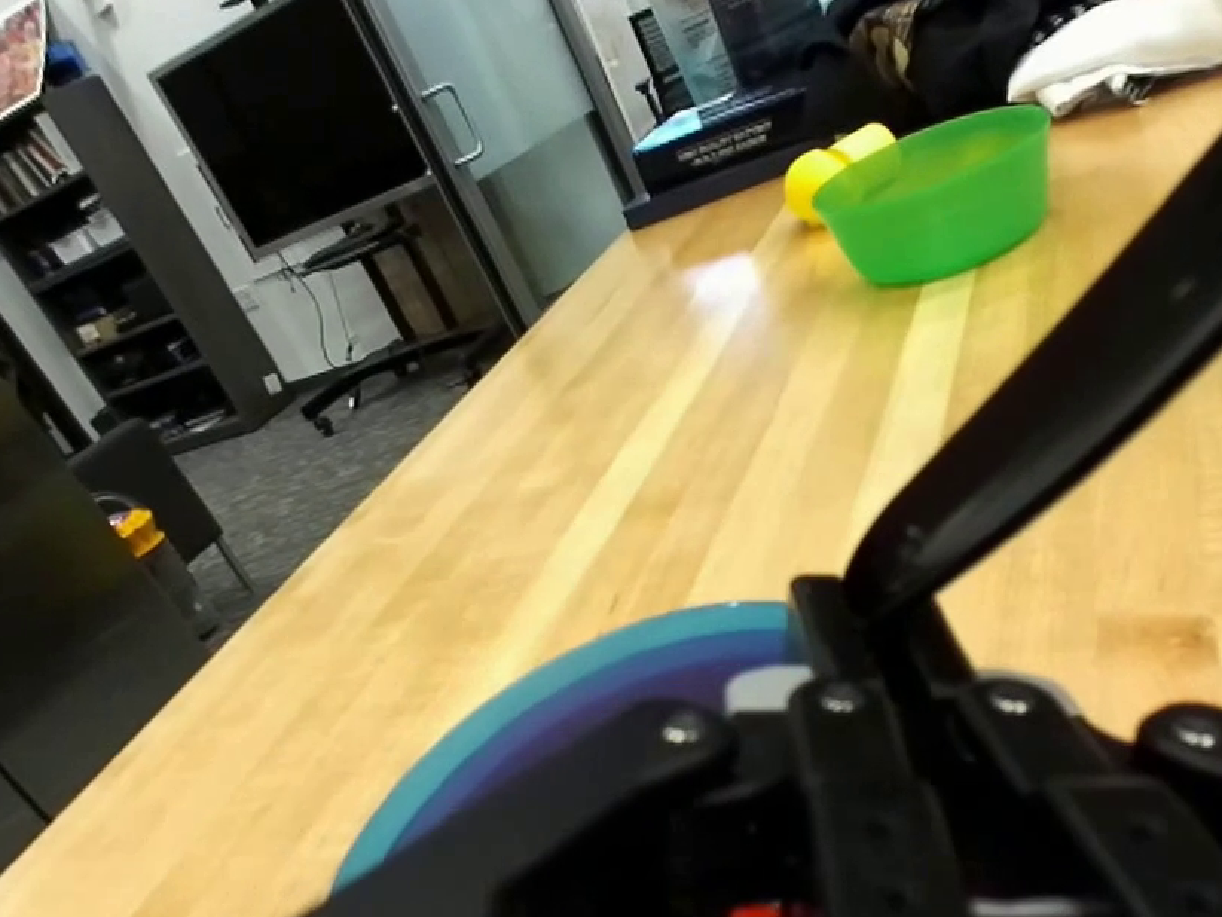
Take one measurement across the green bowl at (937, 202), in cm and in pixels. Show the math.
True span ≈ 10.2 cm
Edge pixels: (839, 242), (1046, 160)
Apparent span = √((1046 - 839)² + (242 - 160)²) = 223 px
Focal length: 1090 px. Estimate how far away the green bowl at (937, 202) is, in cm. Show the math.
Depth = focal length × true span / apparent span = 1090 × 10.2 / 223 = 49.9 cm
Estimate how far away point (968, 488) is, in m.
0.126
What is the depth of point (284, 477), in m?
4.681
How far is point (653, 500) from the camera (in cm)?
46.0
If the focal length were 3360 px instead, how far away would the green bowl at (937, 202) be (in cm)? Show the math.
Depth = focal length × true span / apparent span = 3360 × 10.2 / 223 = 153.7 cm
